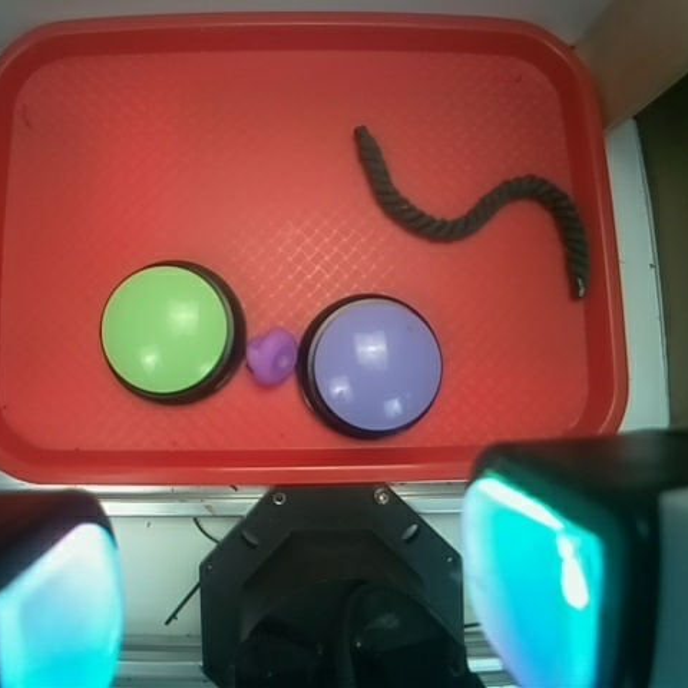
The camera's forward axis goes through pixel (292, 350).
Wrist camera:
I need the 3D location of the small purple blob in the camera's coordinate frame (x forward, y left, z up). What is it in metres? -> 0.307, 0.014, -0.004
